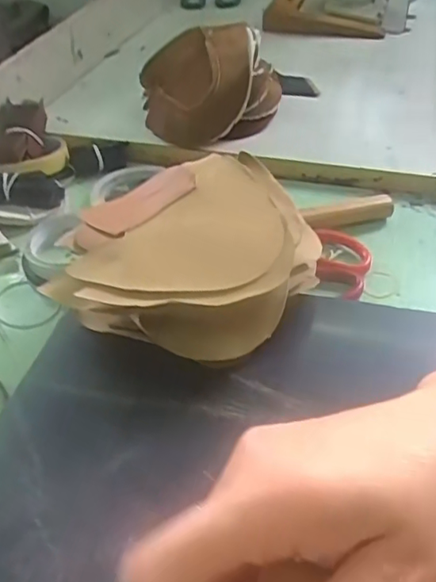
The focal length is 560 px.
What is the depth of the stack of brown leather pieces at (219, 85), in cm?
61.7
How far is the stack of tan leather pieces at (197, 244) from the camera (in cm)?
44.4
